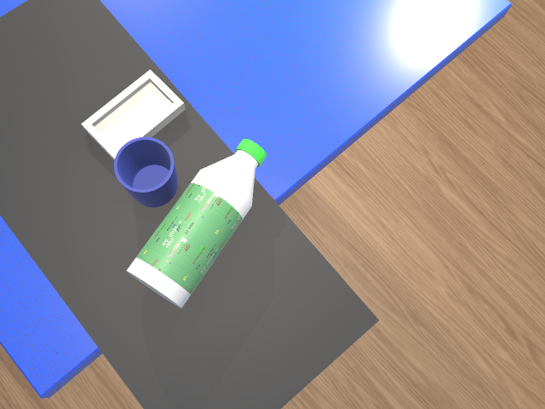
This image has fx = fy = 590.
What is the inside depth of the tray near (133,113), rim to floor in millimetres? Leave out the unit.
8
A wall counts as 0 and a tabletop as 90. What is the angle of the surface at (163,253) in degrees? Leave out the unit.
79
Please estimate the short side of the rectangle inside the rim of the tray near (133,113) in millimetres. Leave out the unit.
40
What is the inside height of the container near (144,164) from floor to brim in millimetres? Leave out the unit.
59
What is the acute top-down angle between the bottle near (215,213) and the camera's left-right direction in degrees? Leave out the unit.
57
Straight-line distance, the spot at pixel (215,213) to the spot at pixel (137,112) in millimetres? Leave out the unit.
167
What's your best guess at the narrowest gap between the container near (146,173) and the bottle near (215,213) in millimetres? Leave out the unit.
13
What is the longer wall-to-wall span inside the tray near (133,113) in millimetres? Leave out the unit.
81
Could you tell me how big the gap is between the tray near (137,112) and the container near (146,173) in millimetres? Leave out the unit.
18
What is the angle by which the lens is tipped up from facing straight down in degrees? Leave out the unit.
17
